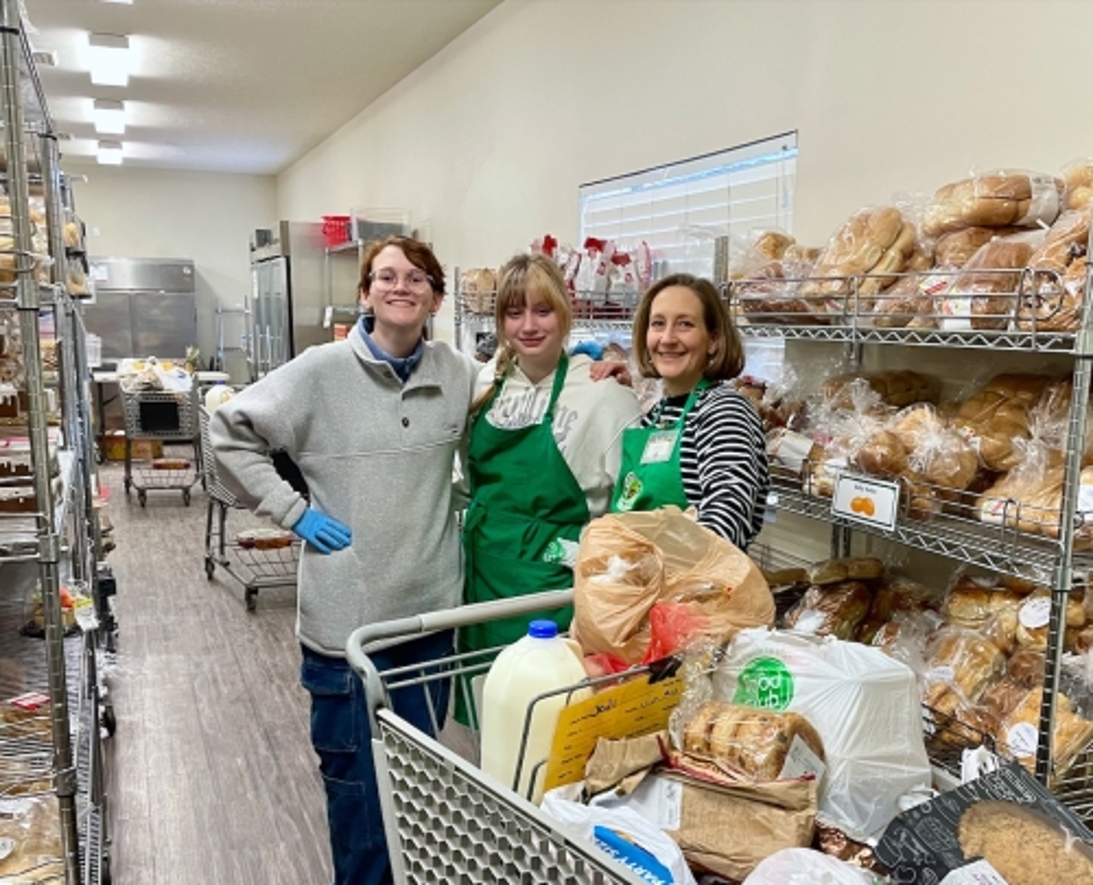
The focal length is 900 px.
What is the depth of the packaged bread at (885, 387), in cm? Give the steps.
Endpoints: (822, 388), (941, 388)
True span ≈ 25.7 cm
Apparent span = 941 - 822 = 119 px
Depth = focal length × true span / apparent span = 900 × 25.7 / 119 = 194.4 cm
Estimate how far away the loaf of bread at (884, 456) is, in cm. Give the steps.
Endpoints: (853, 458), (908, 458)
True span ≈ 9.9 cm
Apparent span = 908 - 853 = 55 px
Depth = focal length × true span / apparent span = 900 × 9.9 / 55 = 162.0 cm
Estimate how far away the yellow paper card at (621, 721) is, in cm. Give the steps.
Endpoints: (546, 765), (682, 683)
True span ≈ 16.8 cm
Apparent span = √((682 - 546)² + (765 - 683)²) = 159 px
Depth = focal length × true span / apparent span = 900 × 16.8 / 159 = 95.1 cm
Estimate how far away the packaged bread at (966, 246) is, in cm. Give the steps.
Endpoints: (936, 268), (993, 228)
True span ≈ 12.6 cm
Apparent span = √((993 - 936)² + (268 - 228)²) = 70 px
Depth = focal length × true span / apparent span = 900 × 12.6 / 70 = 162.0 cm
